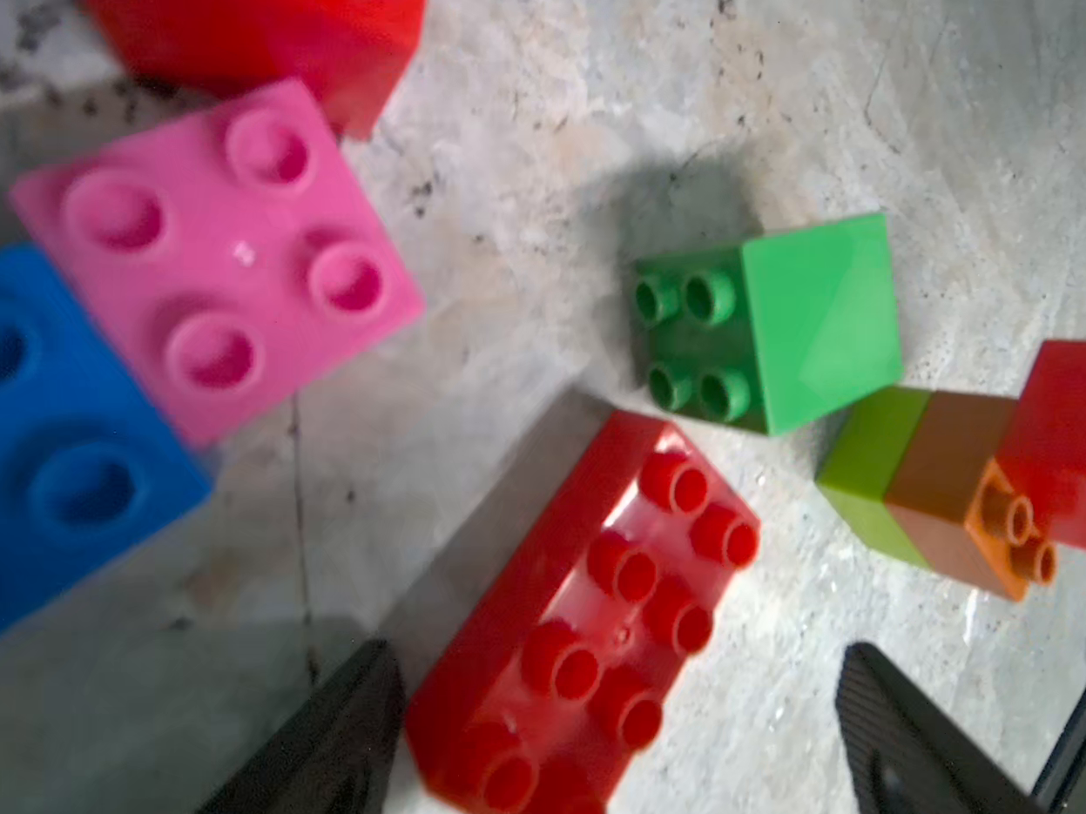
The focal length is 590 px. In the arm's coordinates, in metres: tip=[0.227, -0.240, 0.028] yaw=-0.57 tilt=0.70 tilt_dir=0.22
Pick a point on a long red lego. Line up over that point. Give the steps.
Long red lego: pixel (538, 703)
Spot straight below the gripper: (606, 648)
Offset right in the image ≈ -0.012 m
Offset up in the image ≈ -0.005 m
Image right, in the arm's axes = (cos(yaw), sin(yaw)) = (cos(-0.57), sin(-0.57)) = (0.842, -0.540)
Image up, in the arm's axes = (-sin(yaw), cos(yaw)) = (0.540, 0.842)
Move = offset right × image right + offset up × image up = -0.012 × (0.842, -0.540) + (-0.005) × (0.540, 0.842) = (-0.013, 0.002) m
Goal = tip + move = (0.227, -0.240) + (-0.013, 0.002) = (0.214, -0.238) m
Distance to move = √((-0.013)² + 0.002²) = 0.013 m
Already lined up (within 0.02 m)? 0.013 < 0.02, so yes
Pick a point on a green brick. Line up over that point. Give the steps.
Green brick: pixel (771, 314)
Spot straight below the gripper: (606, 648)
Offset right in the image ≈ 0.027 m
Offset up in the image ≈ 0.053 m
Image right, in the arm's axes = (cos(yaw), sin(yaw)) = (cos(-0.57), sin(-0.57)) = (0.842, -0.540)
Image up, in the arm's axes = (-sin(yaw), cos(yaw)) = (0.540, 0.842)
Move = offset right × image right + offset up × image up = 0.027 × (0.842, -0.540) + 0.053 × (0.540, 0.842) = (0.051, 0.030) m
Goal = tip + move = (0.227, -0.240) + (0.051, 0.030) = (0.278, -0.210) m
Distance to move = √(0.051² + 0.030²) = 0.059 m
Already lined up (within 0.02 m)? 0.059 ≥ 0.02, so no
